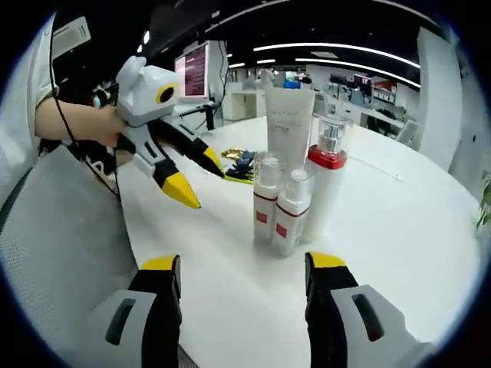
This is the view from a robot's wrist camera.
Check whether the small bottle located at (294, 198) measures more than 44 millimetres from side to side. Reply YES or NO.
NO
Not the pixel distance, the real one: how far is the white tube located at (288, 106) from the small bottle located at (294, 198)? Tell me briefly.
Close to 96 millimetres.
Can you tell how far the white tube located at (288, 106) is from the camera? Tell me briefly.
Estimated at 154 millimetres.
